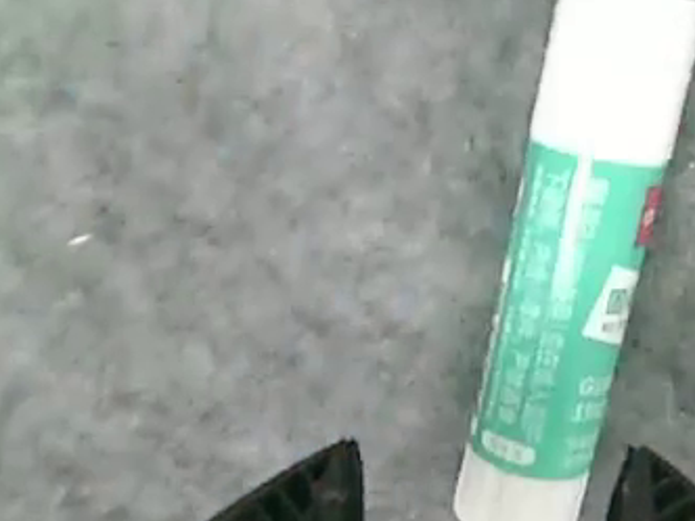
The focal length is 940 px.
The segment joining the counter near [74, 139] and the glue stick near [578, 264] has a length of 7.7 centimetres.
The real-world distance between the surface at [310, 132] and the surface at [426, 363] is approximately 4.1 centimetres.
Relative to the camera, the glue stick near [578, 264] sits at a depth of 13.3 centimetres.
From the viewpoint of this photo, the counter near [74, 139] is 14.7 centimetres away.
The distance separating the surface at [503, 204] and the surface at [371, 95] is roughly 2.6 centimetres.
